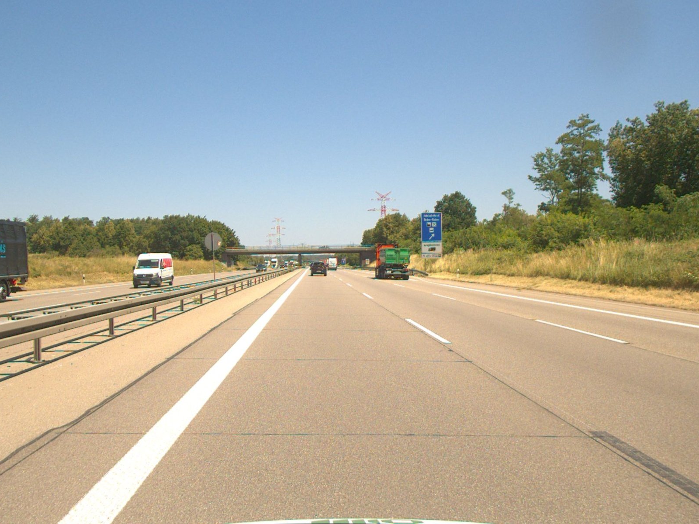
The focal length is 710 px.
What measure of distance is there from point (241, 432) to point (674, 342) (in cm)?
1131

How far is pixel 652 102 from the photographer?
250 ft

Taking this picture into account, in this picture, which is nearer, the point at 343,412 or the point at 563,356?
the point at 343,412

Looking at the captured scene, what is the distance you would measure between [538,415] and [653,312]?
19349 mm

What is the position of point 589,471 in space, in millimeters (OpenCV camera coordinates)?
(1787, 1489, 5307)

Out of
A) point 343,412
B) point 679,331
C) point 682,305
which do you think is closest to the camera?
point 343,412

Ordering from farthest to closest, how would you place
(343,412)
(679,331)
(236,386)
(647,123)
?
(647,123) → (679,331) → (236,386) → (343,412)

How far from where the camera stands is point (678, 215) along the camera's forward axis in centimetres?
4768

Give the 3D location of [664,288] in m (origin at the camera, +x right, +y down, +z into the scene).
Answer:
(13.84, 1.13, 31.40)

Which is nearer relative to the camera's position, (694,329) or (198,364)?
(198,364)

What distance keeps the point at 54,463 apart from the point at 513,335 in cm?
1186

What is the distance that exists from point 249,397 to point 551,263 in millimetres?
44379

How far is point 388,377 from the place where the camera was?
375 inches

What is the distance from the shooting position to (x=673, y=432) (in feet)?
21.7

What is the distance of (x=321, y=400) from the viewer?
797cm

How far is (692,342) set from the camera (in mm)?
14599

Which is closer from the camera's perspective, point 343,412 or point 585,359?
point 343,412

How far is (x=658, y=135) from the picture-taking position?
2931 inches

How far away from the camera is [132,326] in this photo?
1724 cm

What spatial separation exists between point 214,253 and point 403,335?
55.3 feet

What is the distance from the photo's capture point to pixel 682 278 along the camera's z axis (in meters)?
30.9

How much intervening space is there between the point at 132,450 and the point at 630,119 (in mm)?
81938

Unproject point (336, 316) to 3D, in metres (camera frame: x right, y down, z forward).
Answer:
(-0.37, 1.49, 20.10)
